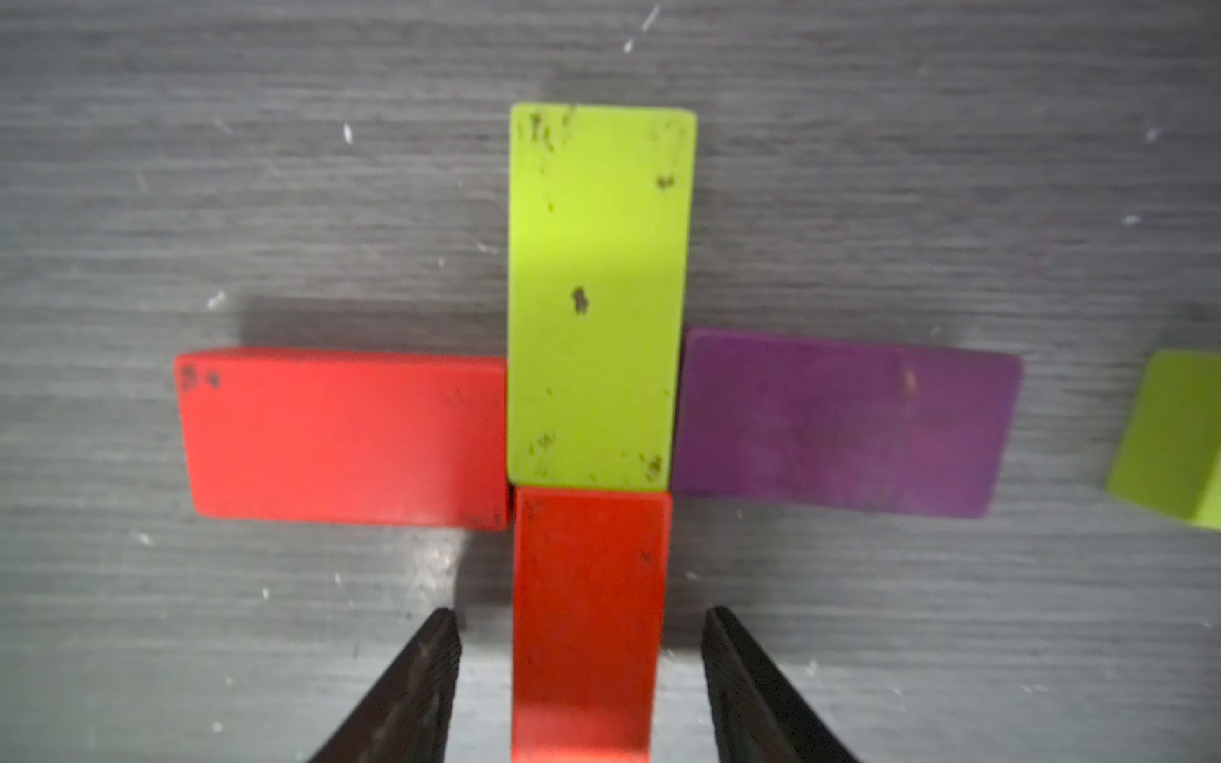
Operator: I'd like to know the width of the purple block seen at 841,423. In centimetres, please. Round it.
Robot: 3 centimetres.
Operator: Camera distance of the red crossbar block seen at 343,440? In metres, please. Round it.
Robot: 0.08 metres.
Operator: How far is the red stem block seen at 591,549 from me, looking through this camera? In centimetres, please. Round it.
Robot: 8 centimetres.
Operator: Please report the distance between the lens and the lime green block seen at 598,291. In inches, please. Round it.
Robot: 3 inches.
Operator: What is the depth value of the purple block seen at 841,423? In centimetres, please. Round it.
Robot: 7 centimetres.
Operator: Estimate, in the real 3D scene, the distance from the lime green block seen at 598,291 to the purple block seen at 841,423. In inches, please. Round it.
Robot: 2 inches.
